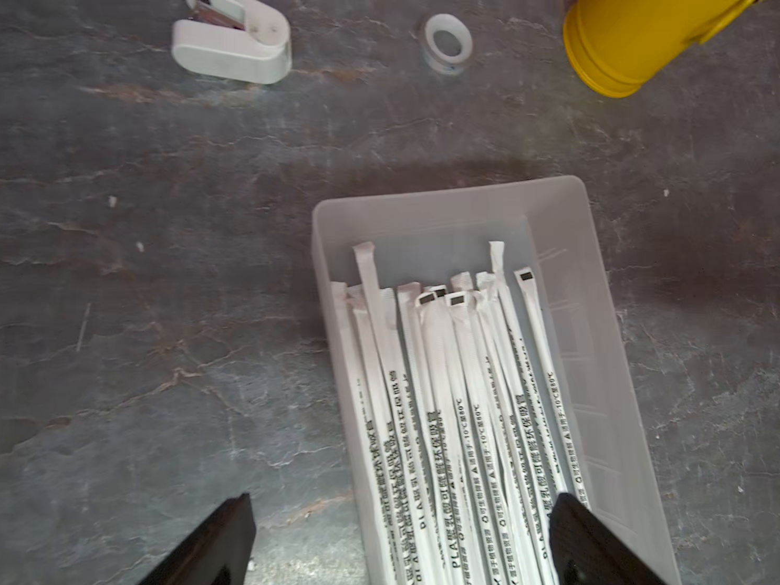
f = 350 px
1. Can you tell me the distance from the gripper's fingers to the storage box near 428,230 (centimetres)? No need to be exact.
Approx. 19 cm
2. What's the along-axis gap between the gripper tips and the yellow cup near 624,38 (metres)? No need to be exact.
Approx. 0.27 m
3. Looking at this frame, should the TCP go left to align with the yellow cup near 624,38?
No
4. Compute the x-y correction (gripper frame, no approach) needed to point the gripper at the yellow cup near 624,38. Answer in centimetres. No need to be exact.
18 cm right; 14 cm up
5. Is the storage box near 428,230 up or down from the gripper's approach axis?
Up
